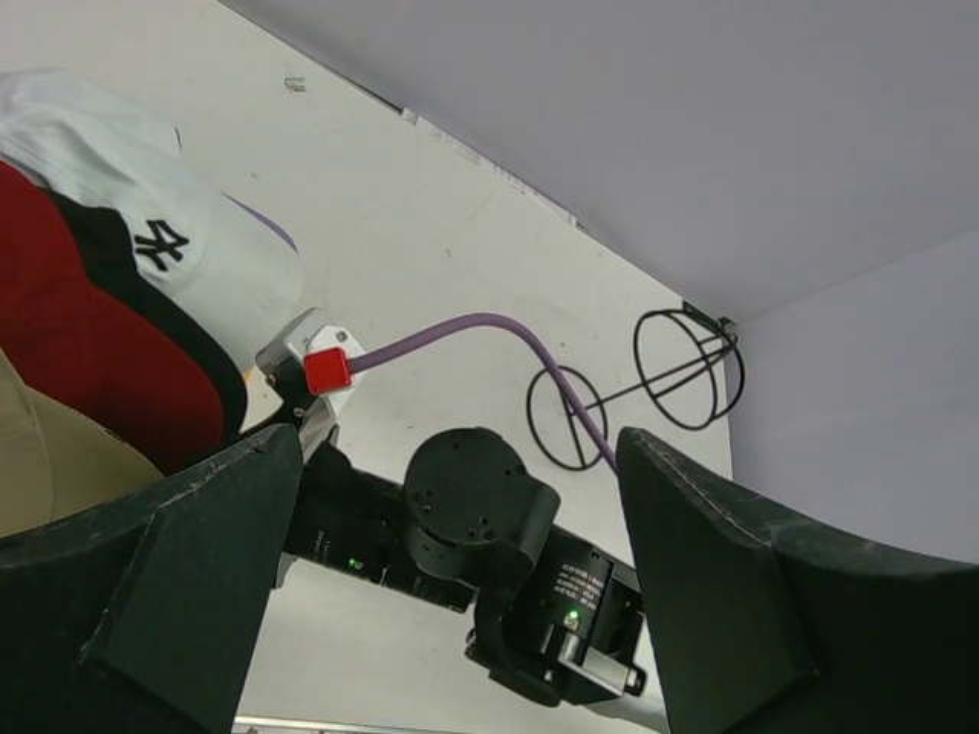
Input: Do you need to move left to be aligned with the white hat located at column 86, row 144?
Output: yes
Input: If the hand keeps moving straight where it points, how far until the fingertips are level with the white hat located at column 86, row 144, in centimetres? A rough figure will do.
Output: ~29cm
